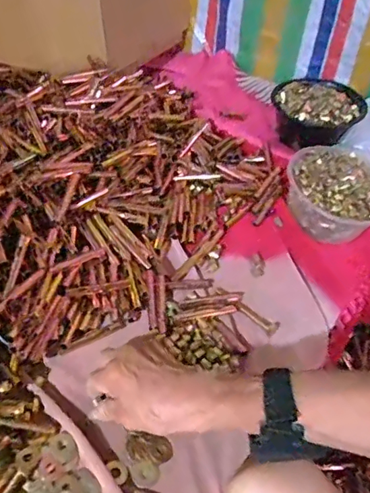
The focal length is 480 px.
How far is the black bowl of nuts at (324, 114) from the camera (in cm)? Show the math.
Endpoints: (272, 104), (367, 104)
Actual size ≈ 17.2 cm
Apparent size = 367 - 272 = 95 px
Depth = focal length × actual size / apparent size = 480 × 17.2 / 95 = 86.9 cm
